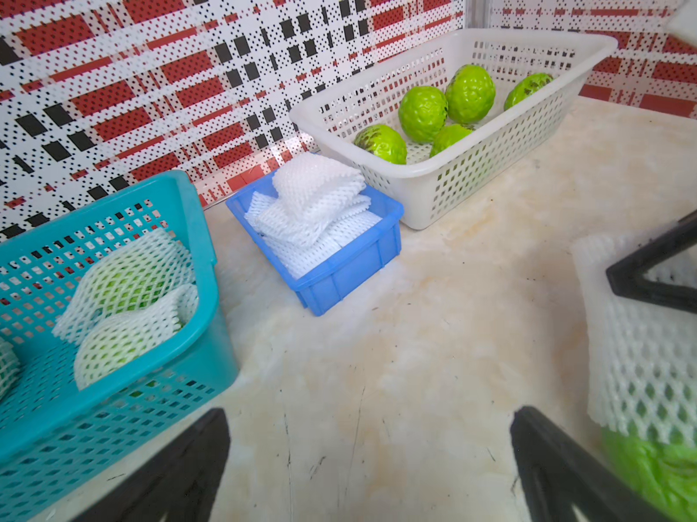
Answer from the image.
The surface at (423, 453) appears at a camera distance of 201 millimeters.
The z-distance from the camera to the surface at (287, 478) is 215 millimeters.
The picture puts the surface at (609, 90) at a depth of 470 millimeters.
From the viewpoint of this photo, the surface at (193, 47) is 437 millimeters away.
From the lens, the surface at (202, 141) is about 507 millimeters away.
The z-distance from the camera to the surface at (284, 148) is 583 millimeters.
